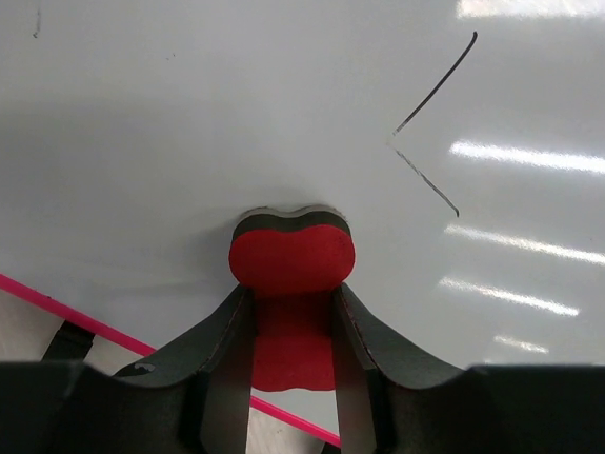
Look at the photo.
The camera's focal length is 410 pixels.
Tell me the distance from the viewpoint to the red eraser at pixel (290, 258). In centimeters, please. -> 12.7
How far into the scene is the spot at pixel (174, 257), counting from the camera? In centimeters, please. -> 14.8
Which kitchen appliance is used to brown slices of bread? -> A toaster
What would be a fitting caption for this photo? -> A robot gripper holds a red eraser against a whiteboard.
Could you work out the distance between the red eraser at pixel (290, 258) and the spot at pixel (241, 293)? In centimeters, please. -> 1.9
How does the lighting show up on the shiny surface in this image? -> Bright streaks of reflected light appear along the right side of the surface.
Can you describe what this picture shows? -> Two dark gripper fingers hold a red object with a dark pad on a glossy white surface that has a pink edge and a few dark pen marks.
